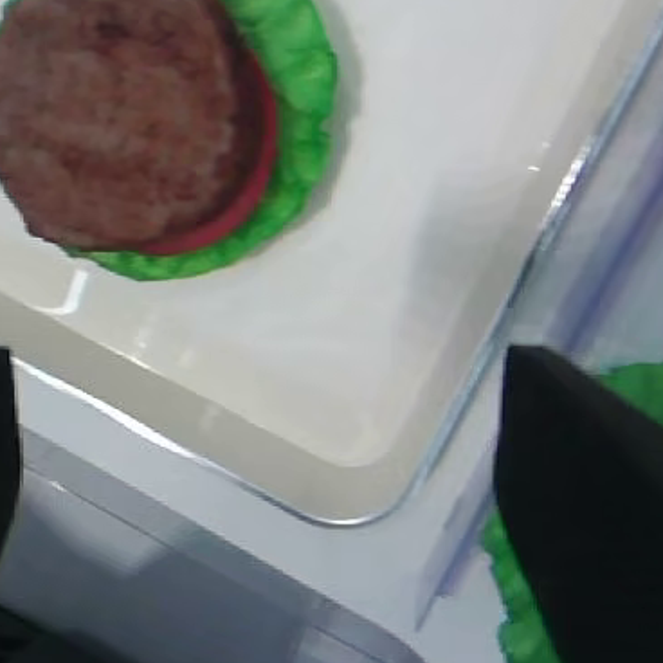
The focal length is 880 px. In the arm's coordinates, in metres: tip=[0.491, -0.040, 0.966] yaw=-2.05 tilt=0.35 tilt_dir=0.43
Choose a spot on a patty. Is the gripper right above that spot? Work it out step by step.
Patty: at (119, 116)
Going straight down, the gripper lands at: (404, 213)
Offset right in the picture ≈ -0.083 m
Offset up in the picture ≈ 0.034 m
Picture right, in the arm's axes = (cos(yaw), sin(yaw)) = (cos(-2.05), sin(-2.05)) = (-0.461, -0.887)
Picture up, in the arm's axes = (-sin(yaw), cos(yaw)) = (0.887, -0.461)
Move = offset right × picture right + offset up × picture up = -0.083 × (-0.461, -0.887) + 0.034 × (0.887, -0.461) = (0.068, 0.058) m
New position = tip + move = (0.491, -0.040) + (0.068, 0.058) = (0.559, 0.018) m
Length of the move = √(0.068² + 0.058²) = 0.089 m
Lined up (within 0.02 m)? 0.089 ≥ 0.02, so no
